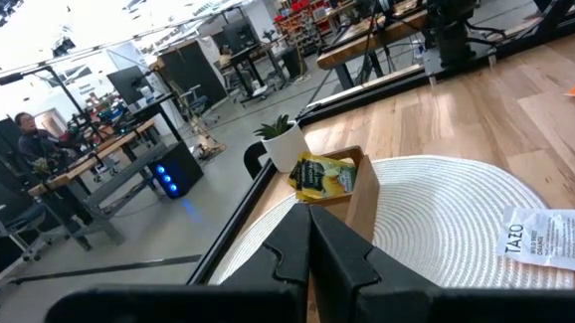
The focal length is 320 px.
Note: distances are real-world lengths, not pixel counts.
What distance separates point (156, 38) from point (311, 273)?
18.603ft

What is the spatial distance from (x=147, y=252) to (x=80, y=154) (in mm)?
1146

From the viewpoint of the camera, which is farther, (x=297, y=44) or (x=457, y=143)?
(x=297, y=44)

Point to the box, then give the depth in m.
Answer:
[362,187], 0.385 m

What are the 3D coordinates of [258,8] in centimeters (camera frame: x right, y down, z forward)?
(-48.1, -249.6, 525.9)

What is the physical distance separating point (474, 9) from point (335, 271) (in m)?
0.709

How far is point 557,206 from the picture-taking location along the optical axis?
0.283 meters

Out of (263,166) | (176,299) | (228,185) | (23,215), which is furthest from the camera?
(23,215)

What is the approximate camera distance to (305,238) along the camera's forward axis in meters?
0.078

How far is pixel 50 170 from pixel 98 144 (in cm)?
45.0

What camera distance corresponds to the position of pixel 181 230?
8.428 ft

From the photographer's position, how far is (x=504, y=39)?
2.087 ft

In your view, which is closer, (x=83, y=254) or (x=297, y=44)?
(x=83, y=254)

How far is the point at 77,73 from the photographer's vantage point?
429.6cm

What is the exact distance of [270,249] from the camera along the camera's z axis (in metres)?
0.071

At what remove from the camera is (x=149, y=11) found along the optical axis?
5.038m

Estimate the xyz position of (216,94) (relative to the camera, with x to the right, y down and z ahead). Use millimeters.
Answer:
(-1107, -1034, 5005)

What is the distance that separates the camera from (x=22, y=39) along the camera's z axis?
13.065ft
